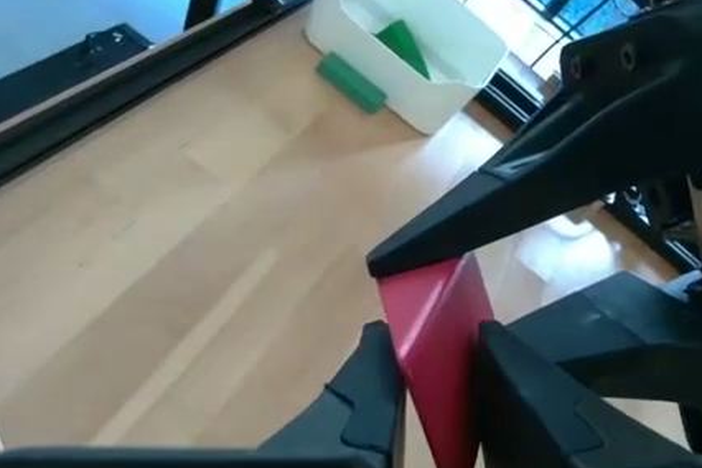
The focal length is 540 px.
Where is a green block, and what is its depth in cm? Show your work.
Position in the image: (335, 70)
Edges: (322, 59), (380, 106)
Span in pixels = √((380 - 322)² + (106 - 59)²) = 75 px
Physical span ≈ 7.6 cm
Depth = focal length × physical span / span in pixels = 540 × 7.6 / 75 = 54.7 cm
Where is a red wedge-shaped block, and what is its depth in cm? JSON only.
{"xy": [434, 297], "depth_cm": 10.3}
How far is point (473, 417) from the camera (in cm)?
9.9
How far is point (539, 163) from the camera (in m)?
0.115
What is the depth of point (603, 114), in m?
0.110
